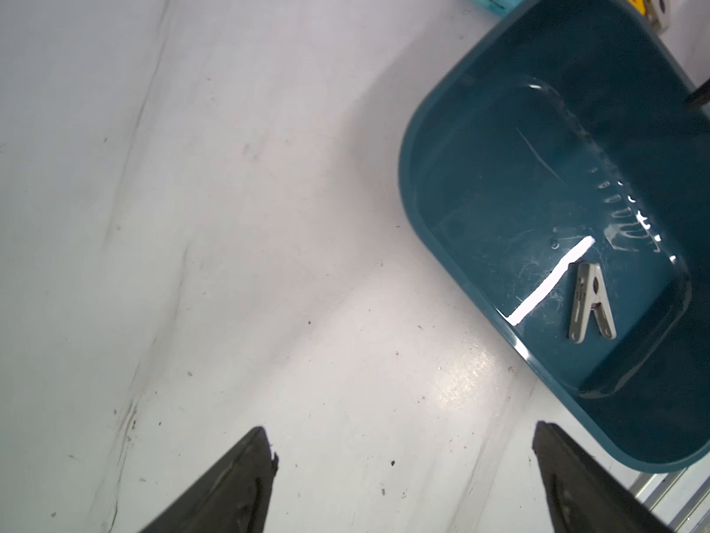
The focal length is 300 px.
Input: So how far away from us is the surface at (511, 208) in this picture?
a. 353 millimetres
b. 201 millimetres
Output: b
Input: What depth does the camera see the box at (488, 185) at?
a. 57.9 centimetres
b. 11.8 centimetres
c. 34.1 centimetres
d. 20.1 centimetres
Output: d
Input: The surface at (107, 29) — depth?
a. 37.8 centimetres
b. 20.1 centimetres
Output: b
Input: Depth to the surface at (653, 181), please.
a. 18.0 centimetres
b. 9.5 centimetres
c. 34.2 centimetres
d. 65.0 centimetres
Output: a
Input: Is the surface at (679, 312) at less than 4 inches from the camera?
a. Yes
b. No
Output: b
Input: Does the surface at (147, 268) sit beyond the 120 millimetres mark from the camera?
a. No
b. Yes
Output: b
